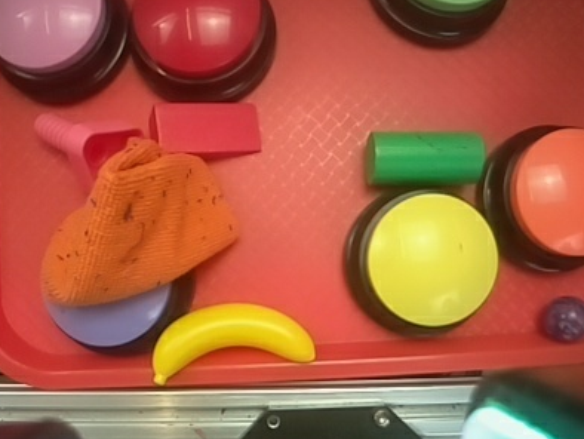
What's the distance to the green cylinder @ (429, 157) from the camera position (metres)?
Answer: 0.268 m.
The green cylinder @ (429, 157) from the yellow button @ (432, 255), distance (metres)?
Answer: 0.054 m.
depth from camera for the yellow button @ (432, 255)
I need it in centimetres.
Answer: 25.2 cm.
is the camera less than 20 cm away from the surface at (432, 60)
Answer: No.
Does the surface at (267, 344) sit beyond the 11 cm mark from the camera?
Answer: Yes.
